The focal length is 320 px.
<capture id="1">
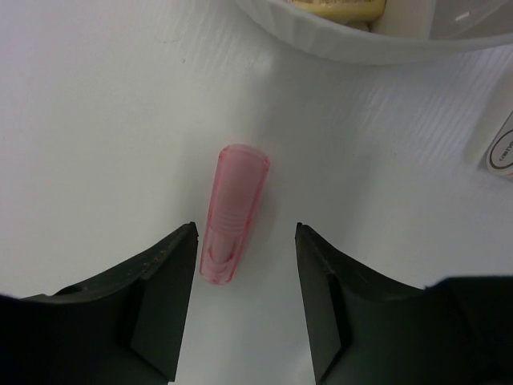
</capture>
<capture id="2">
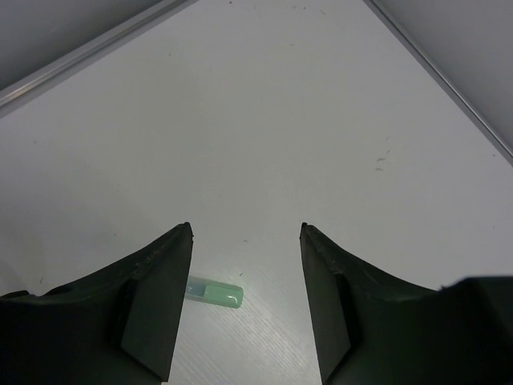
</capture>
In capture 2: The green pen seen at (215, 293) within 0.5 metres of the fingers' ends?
yes
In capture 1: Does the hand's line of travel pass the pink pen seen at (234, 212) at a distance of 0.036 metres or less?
yes
